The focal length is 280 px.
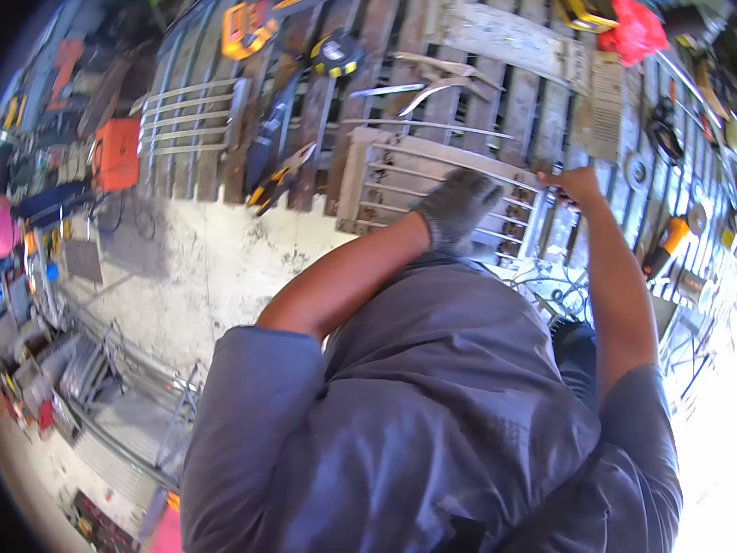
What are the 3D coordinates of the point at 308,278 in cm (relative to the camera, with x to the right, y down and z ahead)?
(-7.6, 0.3, 35.6)

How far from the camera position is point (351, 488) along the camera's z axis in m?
0.15

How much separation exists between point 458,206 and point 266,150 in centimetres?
36.2

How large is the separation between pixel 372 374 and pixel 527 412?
0.524ft

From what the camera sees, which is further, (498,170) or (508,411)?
(498,170)

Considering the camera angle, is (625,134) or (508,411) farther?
(625,134)

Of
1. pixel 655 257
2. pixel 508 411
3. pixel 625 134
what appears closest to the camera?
pixel 508 411

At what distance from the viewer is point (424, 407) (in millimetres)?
215

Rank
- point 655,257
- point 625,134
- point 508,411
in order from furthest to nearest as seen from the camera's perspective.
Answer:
point 655,257, point 625,134, point 508,411

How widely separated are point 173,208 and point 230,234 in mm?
470

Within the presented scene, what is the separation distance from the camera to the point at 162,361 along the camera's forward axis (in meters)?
1.98

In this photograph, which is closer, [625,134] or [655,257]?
[625,134]

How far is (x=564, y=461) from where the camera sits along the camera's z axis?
152mm

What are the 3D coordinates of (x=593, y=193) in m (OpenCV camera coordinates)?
(0.375, -0.145, 0.352)

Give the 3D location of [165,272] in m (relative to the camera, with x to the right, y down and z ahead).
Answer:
(-1.446, -0.037, 1.627)

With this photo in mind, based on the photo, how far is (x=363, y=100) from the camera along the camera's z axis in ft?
1.47

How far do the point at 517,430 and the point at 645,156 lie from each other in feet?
2.38

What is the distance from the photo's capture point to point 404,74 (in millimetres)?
413

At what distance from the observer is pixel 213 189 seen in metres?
0.53

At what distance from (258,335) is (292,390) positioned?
7.5cm

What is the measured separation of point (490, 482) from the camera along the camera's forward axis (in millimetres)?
154

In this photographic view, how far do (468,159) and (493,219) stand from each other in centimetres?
12.6

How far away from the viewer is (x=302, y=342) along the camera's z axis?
27.6 cm
